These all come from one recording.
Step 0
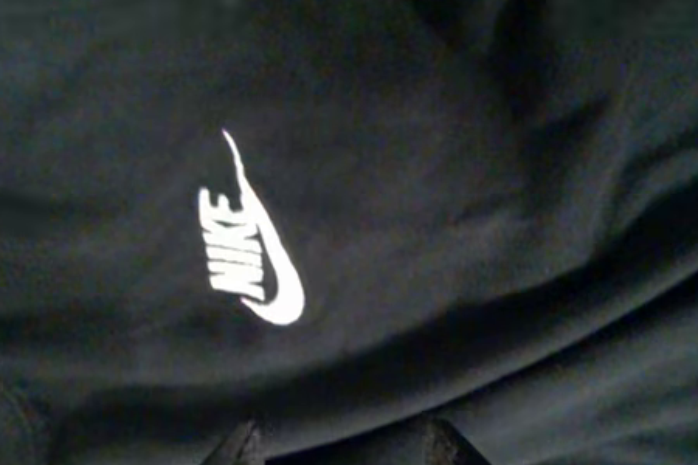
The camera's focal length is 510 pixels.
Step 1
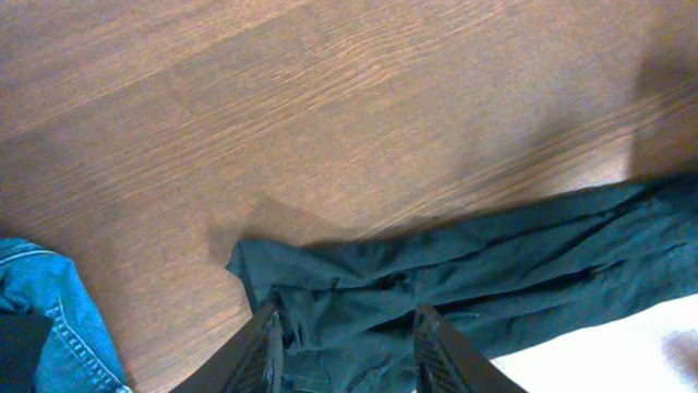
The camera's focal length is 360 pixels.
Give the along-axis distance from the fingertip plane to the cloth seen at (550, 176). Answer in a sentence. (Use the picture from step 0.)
It's 6.4 centimeters.
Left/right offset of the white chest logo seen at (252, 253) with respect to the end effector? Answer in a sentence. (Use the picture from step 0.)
It comes to 2.6 centimeters to the left.
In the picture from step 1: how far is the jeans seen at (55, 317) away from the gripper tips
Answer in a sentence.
It's 34.9 centimeters.
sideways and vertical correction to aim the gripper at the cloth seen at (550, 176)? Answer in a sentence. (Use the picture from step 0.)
Shift 5.5 centimeters to the right and 3.5 centimeters up.
